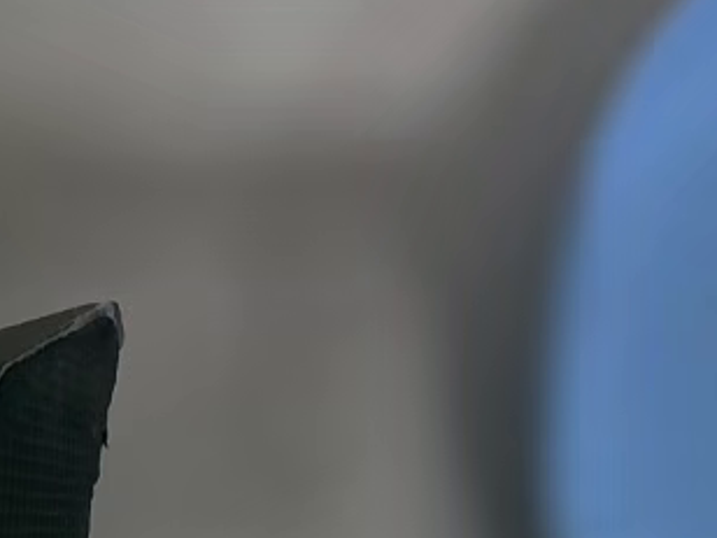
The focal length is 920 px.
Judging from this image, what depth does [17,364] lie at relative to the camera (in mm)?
77

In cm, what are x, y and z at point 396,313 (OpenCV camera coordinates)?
(0.6, 0.6, 13.3)

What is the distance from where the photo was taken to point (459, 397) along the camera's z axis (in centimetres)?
13.1

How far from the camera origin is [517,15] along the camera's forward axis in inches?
5.97

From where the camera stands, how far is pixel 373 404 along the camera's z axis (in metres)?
0.13

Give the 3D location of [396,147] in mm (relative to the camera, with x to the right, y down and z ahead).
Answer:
(6, -19, 141)

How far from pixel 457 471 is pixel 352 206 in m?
0.04

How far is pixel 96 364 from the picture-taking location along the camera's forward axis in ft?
0.31

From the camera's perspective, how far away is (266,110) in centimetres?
13.8

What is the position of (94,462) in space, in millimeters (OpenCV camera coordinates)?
(-27, 19, 92)

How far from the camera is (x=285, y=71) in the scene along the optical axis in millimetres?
141

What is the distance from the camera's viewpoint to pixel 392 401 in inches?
5.08

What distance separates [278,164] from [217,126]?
0.034 feet

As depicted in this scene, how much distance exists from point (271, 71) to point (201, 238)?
1.17 inches

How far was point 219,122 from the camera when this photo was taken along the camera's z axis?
0.14 metres
